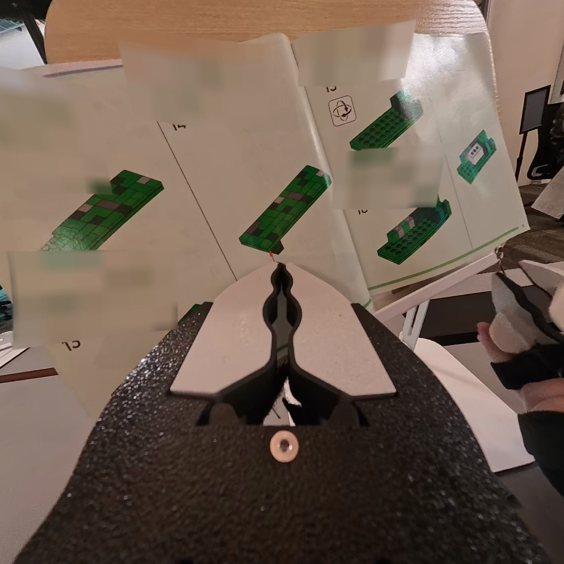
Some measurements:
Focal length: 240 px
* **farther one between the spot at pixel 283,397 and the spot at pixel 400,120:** the spot at pixel 283,397
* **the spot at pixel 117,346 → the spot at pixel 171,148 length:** 10.6 cm
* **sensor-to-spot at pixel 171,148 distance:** 12.5 cm
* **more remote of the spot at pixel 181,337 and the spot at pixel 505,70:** the spot at pixel 505,70
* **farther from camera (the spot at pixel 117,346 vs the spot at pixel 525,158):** the spot at pixel 525,158
